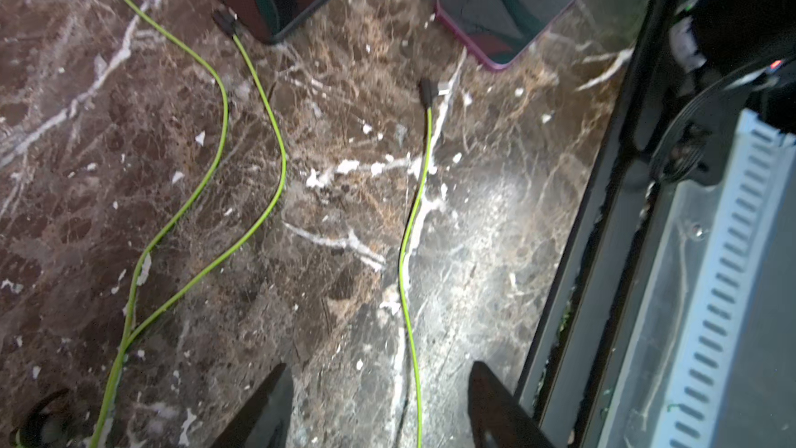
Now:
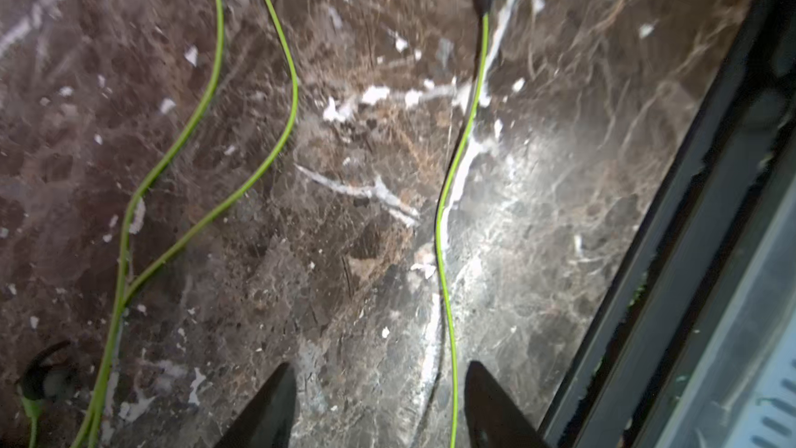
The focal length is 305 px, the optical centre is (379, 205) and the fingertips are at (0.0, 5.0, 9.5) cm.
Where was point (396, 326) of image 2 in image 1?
[369, 358]
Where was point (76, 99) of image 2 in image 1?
[99, 173]
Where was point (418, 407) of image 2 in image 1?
[389, 433]
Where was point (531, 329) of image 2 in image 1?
[482, 355]
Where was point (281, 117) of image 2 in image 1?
[272, 184]
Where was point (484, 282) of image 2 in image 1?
[440, 315]
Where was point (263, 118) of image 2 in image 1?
[257, 185]
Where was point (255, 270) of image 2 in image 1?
[246, 313]
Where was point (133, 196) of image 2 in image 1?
[142, 252]
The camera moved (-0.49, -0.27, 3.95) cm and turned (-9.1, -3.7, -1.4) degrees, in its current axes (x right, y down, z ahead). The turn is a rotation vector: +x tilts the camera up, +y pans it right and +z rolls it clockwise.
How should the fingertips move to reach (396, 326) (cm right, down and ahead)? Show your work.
In image 1: (369, 358)
Lens distortion: small, but non-square pixels can throw off triangulation
Estimated depth ≈ 16.7 cm
Right of the camera ≈ 1.0 cm
Down from the camera ≈ 6.2 cm
Offset = (right, down, depth) - fingertips = (1.0, 6.2, 16.7) - (0.0, 5.0, 9.5) = (1.0, 1.2, 7.2) cm
Between the fingers? no
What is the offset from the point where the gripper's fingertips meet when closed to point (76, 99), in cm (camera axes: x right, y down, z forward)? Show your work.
In image 1: (99, 173)
Lens distortion: small
With the camera's turn undone = (99, 173) rotated by (9.1, 3.7, 1.4) degrees = (127, 119)
Shift in x = 127 - 76 = 51 px
Pixels from centre = 127 - 379 = -252 px
Depth = (focal length * move right - pixels from centre * move ahead) / shift = (305 * (-0.49) - (-252) * 3.95) / 51 = (-149.45 - (-995.4)) / 51 = 845.95 / 51 = 16.6 cm
Right of the camera ≈ -16.5 cm
Down from the camera ≈ -5.4 cm
Offset = (right, down, depth) - fingertips = (-16.5, -5.4, 16.6) - (0.0, 5.0, 9.5) = (-16.5, -10.4, 7.1) cm
Between the fingers? no
